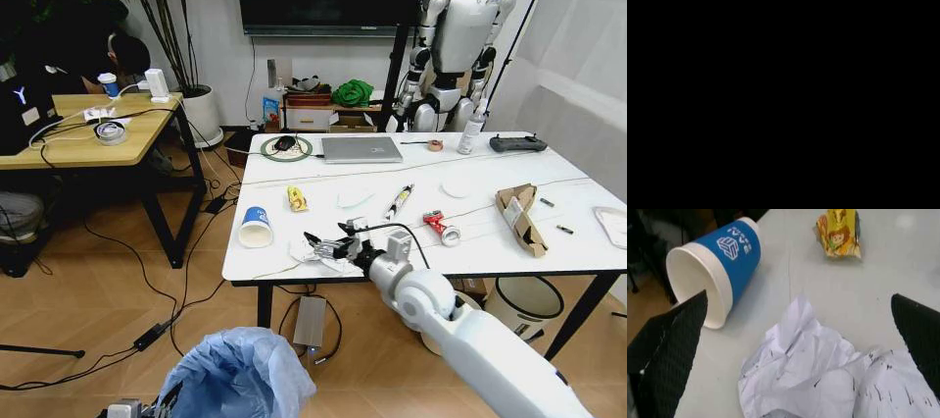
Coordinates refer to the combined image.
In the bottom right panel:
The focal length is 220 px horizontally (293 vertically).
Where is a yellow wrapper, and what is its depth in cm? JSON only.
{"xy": [838, 226], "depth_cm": 30.7}
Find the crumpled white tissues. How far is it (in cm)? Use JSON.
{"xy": [826, 383], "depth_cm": 16.6}
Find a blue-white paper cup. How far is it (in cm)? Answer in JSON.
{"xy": [718, 271], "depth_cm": 23.7}
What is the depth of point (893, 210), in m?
0.334
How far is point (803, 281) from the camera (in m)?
0.276
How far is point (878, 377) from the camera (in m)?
0.156
